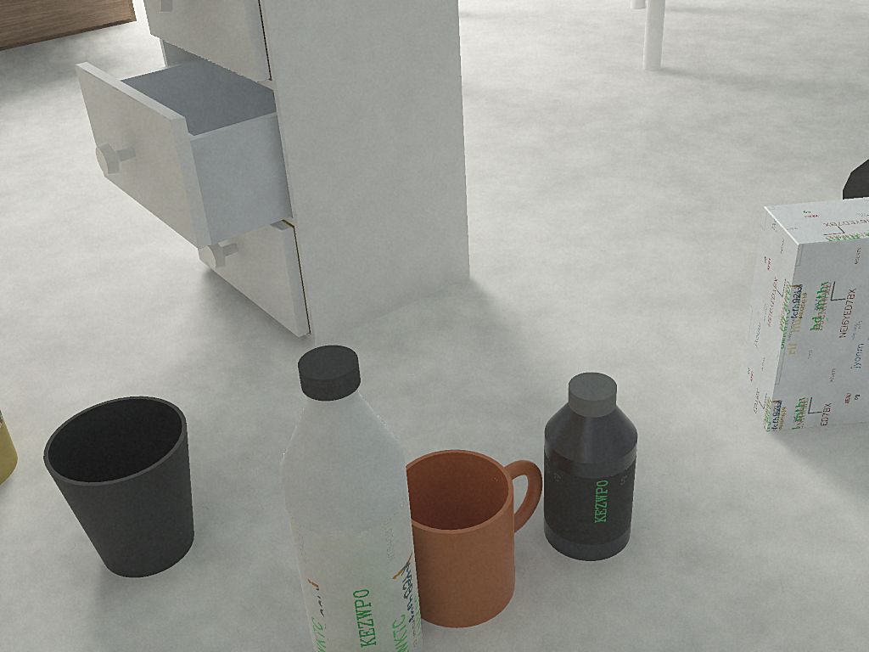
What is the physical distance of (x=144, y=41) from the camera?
180.3 cm

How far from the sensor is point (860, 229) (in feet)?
2.127

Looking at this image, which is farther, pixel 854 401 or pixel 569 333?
pixel 569 333

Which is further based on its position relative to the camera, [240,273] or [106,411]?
[240,273]

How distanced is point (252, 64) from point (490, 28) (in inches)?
43.25

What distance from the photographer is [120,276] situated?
1.000 m

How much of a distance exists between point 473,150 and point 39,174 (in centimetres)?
58.5

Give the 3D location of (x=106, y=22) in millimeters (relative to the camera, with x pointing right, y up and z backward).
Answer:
(-666, 616, -1894)

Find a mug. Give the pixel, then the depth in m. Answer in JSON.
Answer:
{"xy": [471, 557], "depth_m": 0.552}

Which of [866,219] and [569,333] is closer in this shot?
[866,219]

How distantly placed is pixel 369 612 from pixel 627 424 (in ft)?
0.657

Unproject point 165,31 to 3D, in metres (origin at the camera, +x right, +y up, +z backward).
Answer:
(-0.242, 0.265, -0.841)

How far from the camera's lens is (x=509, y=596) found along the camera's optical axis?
0.596 m

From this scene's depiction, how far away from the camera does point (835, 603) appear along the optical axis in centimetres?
58.3

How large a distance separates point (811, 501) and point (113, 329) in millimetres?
642

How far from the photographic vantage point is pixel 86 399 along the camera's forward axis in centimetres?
81.3

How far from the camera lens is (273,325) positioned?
2.946 ft

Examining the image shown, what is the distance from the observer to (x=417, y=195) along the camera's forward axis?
86.8 cm
